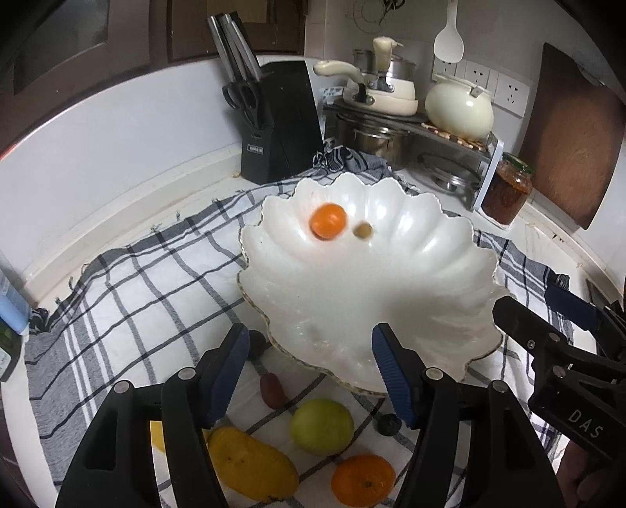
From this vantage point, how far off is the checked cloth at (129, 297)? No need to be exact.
24 centimeters

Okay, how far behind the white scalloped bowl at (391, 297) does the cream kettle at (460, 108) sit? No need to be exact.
7 centimeters

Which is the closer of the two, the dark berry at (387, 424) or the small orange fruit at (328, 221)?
the dark berry

